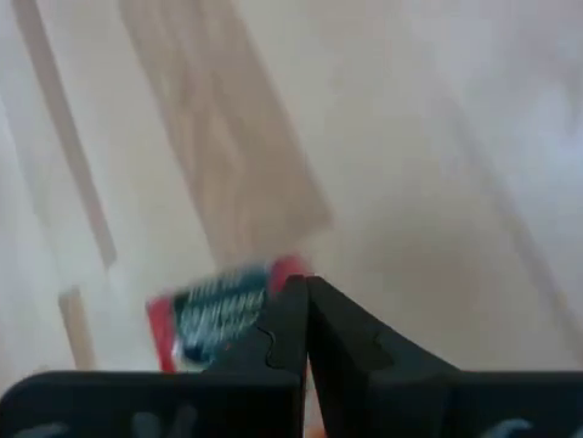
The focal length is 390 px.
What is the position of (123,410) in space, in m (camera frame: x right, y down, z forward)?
(-0.015, 0.018, 0.035)

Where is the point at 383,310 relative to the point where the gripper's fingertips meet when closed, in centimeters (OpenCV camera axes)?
(2.3, 0.7, 0.6)

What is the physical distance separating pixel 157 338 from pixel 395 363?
11.1cm

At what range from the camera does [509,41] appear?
10.6 cm

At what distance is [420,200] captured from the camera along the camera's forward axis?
11.3 cm

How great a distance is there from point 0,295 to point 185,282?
0.385 ft

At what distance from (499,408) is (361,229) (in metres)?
0.083

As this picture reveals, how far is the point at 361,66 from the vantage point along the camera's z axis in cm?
12.1

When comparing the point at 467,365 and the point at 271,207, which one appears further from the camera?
the point at 271,207

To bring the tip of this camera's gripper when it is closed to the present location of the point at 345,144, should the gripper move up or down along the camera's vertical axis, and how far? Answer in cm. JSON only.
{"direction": "up", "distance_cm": 4.2}

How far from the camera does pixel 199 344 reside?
137 mm

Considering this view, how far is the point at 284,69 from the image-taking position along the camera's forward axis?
0.431 ft

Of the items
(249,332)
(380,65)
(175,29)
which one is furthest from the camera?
(175,29)

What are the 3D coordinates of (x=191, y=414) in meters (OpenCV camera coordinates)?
(-0.009, 0.018, 0.036)

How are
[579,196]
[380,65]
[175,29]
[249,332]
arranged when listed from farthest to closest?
[175,29], [380,65], [579,196], [249,332]

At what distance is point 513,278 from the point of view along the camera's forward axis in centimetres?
10.4

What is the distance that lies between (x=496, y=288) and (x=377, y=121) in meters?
0.056

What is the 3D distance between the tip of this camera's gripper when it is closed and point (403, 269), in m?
0.029

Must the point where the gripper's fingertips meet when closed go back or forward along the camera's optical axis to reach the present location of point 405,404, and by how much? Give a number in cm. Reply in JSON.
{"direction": "back", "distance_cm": 6.2}

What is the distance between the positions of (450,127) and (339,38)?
0.044 meters

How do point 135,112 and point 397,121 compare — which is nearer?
point 397,121

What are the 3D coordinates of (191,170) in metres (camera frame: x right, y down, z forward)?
(-0.037, -0.018, 0.145)

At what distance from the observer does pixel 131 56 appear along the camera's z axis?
0.159m

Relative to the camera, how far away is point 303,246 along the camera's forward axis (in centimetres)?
12.6

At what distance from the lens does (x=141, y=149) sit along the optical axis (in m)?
0.155

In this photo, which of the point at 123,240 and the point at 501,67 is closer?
the point at 501,67
